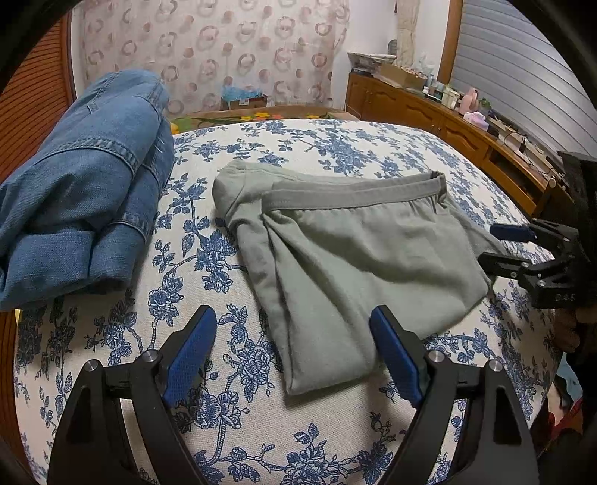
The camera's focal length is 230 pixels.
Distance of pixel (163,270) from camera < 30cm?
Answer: Yes
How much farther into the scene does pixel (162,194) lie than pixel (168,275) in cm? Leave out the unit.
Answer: 5.0
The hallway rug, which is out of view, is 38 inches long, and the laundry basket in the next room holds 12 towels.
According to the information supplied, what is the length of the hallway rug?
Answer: The hallway rug is stated to be 38 inches long.
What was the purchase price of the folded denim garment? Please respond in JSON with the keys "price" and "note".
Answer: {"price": null, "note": "The price cannot be determined from the photograph."}
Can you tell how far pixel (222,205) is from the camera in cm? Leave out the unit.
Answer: 14.6
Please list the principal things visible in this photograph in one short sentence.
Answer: The photograph shows folded grey-green clothing, folded denim, a floral tablecloth, black grippers with blue pads, a patterned curtain and a cluttered wooden sideboard.
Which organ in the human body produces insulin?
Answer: The pancreas
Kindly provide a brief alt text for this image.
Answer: Grippers near folded clothes on a floral-covered table
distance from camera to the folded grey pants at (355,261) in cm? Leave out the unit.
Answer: 12.6
